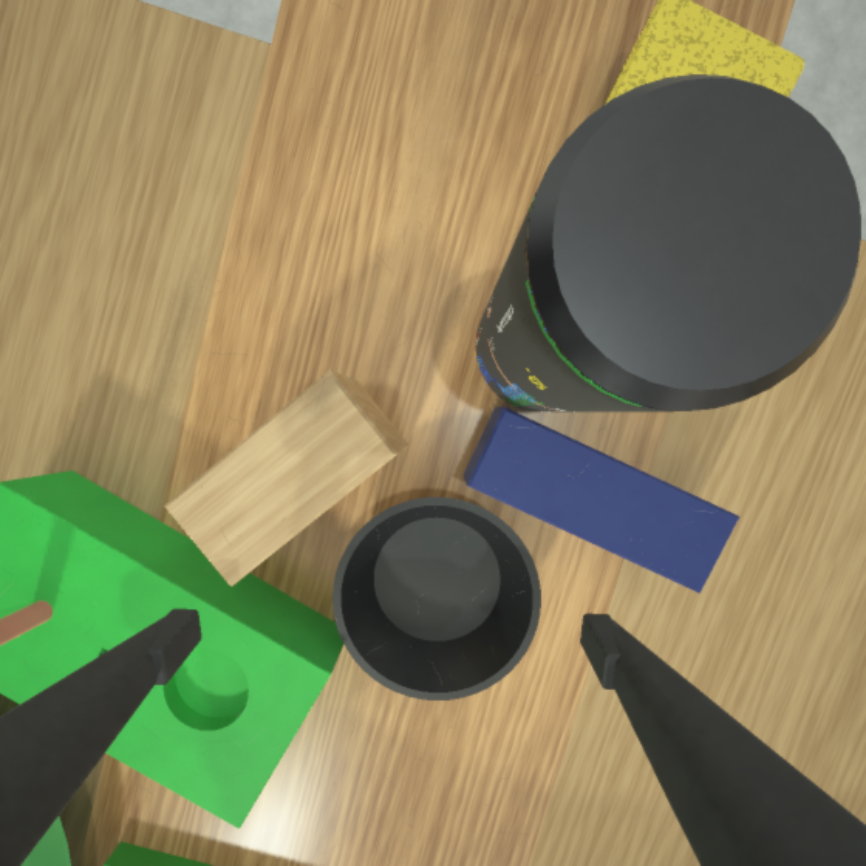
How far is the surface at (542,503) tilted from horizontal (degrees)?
0
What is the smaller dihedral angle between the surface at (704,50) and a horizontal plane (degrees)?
0
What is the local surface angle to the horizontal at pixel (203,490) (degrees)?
1
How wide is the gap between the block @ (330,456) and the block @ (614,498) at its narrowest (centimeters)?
3.2
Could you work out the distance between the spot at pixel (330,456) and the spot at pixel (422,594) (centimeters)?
9.6
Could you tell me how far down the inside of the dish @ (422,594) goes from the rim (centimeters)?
2.2
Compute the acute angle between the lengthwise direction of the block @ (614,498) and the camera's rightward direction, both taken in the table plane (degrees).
25
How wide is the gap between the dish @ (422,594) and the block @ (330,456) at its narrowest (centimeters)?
1.6
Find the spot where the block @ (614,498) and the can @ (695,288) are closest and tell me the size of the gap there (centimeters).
0.4
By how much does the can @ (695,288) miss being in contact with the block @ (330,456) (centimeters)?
5.0
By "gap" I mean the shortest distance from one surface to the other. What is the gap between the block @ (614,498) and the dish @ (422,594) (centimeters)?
0.7
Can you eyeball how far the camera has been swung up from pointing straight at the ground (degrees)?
3
